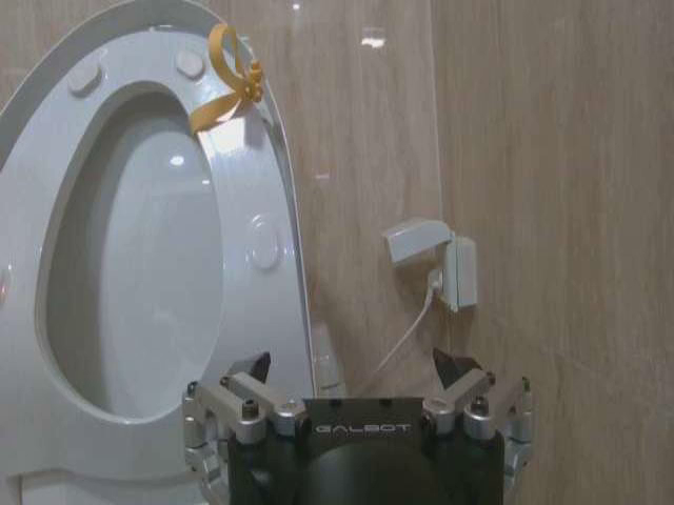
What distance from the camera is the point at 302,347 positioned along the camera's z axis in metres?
0.354

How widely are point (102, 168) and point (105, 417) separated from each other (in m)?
0.229

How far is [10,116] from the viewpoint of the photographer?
41.1cm

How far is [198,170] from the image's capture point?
1.445 feet

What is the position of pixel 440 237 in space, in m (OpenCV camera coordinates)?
(0.176, -0.031, 0.603)

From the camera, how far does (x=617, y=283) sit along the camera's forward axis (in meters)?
0.305

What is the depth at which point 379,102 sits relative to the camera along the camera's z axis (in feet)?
2.121

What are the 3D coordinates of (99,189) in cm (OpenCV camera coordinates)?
(-30.4, -6.6, 42.3)

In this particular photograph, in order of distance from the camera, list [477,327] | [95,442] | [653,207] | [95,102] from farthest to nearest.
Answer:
[477,327] > [95,102] > [95,442] > [653,207]

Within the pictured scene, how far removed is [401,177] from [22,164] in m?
0.552

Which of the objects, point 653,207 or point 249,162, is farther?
point 249,162

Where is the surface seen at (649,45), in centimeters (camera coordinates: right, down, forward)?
(23.7, -12.4, 26.1)

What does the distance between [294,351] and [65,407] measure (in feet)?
0.793

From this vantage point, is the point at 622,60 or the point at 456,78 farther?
the point at 456,78

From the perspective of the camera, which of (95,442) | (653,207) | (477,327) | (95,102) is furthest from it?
(477,327)

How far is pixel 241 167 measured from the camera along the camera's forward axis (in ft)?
1.279

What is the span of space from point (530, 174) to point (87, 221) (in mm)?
548

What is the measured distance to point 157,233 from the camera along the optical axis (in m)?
0.433

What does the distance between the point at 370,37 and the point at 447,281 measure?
14.78 inches

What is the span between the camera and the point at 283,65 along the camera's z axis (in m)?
0.639

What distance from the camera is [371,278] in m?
0.638

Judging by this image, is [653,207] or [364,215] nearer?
[653,207]

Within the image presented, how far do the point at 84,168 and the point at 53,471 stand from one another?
0.258 m
